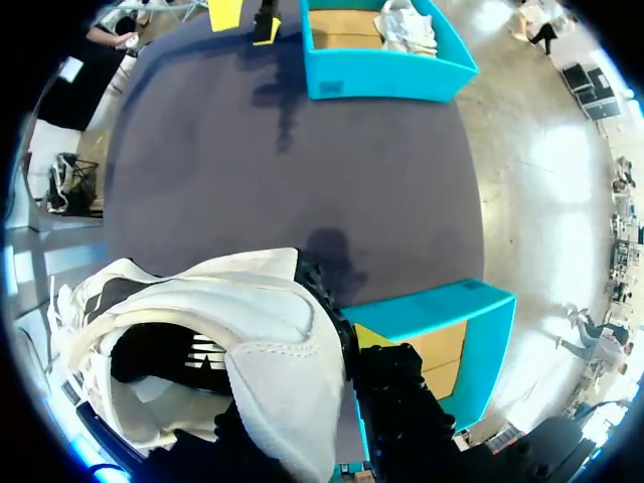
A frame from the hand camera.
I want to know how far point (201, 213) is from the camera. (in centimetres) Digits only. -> 34.6
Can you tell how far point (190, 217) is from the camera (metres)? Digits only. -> 0.345
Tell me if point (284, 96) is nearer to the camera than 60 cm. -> yes
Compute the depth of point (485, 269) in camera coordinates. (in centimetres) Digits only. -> 127.3
